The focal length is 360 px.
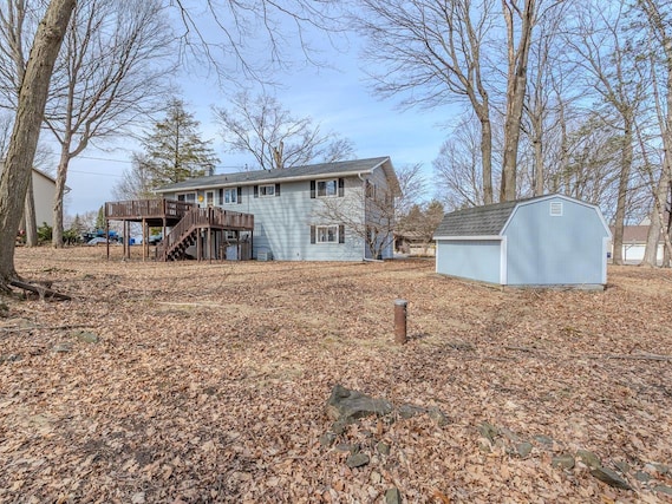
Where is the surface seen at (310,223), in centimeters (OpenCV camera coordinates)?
(-141, -150, 1899)

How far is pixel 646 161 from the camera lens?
9878mm

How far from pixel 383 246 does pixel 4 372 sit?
16894mm

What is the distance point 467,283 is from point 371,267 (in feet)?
16.8

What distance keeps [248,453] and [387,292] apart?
6.79 meters

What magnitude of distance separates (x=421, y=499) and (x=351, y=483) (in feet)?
1.33

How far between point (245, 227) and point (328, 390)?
627 inches

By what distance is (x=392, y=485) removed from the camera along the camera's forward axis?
86.2 inches

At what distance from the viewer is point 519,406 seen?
3.20 m

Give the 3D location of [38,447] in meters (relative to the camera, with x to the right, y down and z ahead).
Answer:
(-1.92, 1.26, 2.24)

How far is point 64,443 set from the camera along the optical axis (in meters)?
2.31

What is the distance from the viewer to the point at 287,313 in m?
6.20

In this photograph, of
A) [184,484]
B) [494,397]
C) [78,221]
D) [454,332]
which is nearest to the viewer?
[184,484]

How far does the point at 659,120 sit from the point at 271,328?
10.7 m

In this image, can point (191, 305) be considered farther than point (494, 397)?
Yes

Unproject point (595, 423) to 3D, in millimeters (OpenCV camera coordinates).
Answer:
(2070, 1369, 2980)

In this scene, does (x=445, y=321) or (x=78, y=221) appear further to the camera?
(x=78, y=221)

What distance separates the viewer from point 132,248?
23.9m

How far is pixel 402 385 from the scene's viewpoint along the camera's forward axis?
3.53 m

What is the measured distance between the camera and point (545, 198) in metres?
9.19

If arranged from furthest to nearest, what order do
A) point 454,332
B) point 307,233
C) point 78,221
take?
point 78,221 > point 307,233 > point 454,332

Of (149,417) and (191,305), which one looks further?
(191,305)

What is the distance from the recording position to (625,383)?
150 inches
